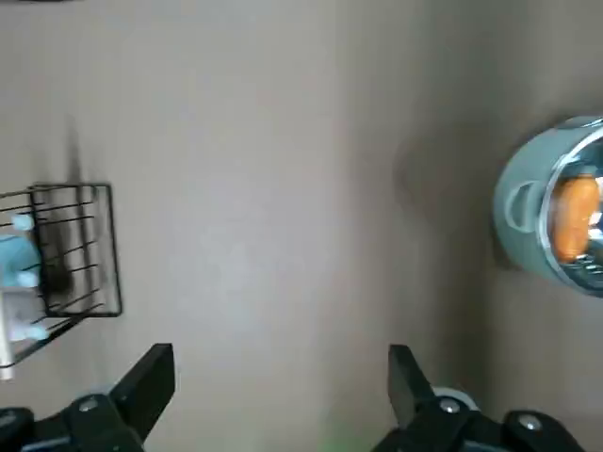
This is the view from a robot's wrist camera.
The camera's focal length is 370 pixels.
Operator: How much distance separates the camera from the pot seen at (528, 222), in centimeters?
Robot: Roughly 49 centimeters.
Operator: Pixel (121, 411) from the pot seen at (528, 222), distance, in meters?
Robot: ~0.53 meters
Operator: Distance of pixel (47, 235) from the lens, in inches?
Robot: Roughly 24 inches.
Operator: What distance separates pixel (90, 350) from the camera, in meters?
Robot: Around 0.66 meters.
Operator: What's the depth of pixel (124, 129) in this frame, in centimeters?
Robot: Roughly 59 centimeters.
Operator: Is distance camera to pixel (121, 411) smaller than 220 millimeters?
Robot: yes
